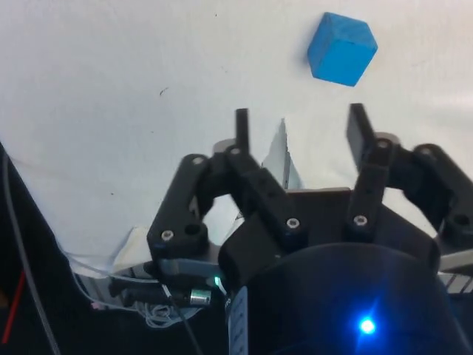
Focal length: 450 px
### gripper aperture needed for the blue block?
2.8 inches

### What's the depth to the blue block?
17.6 inches

